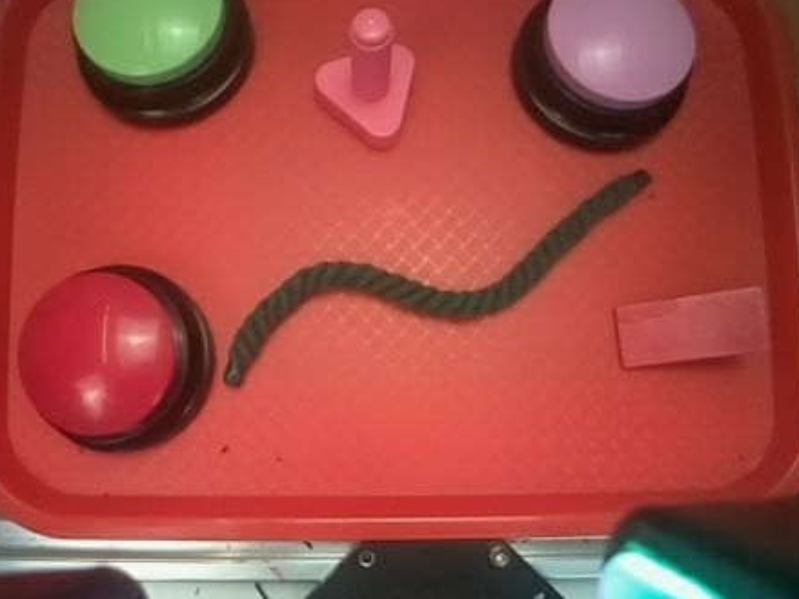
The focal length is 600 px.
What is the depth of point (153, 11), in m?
0.256
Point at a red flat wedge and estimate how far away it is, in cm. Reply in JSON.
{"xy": [692, 326], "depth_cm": 28.1}
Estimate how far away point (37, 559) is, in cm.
28.5
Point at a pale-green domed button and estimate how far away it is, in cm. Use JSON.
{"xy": [151, 17], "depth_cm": 25.6}
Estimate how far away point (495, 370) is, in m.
0.288
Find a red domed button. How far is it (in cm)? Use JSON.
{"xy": [108, 354], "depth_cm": 24.3}
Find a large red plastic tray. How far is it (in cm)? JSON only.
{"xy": [395, 472], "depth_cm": 28.5}
